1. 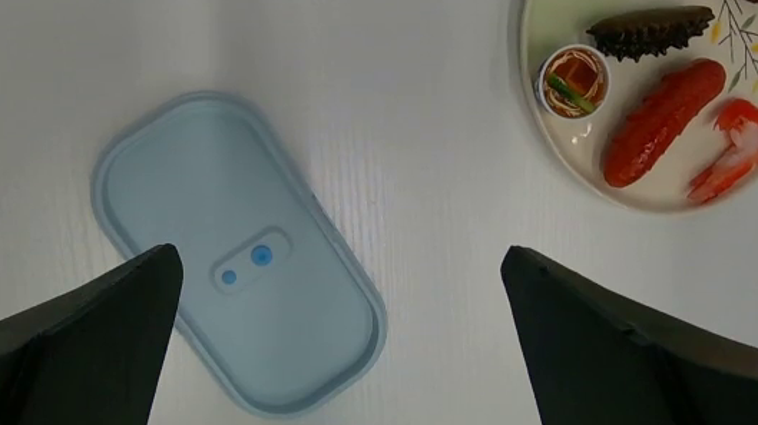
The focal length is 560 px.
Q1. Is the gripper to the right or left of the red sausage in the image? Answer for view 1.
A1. left

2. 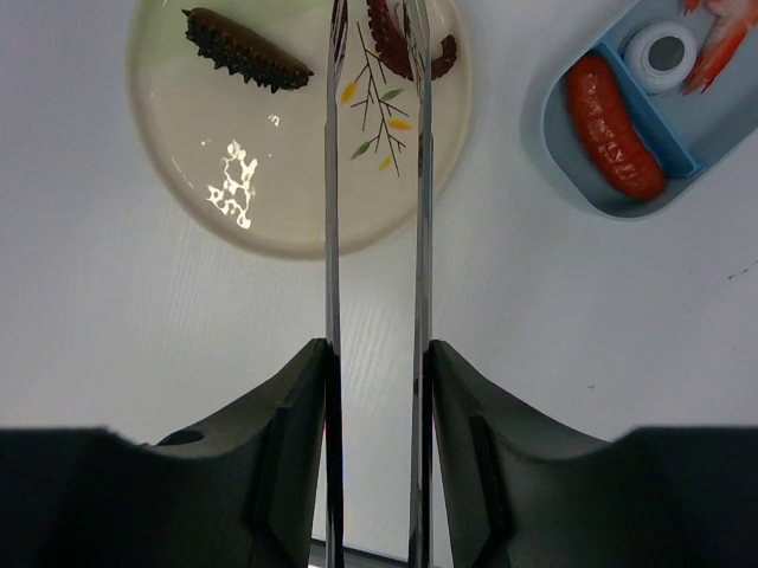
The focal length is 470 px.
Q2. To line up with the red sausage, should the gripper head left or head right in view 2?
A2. right

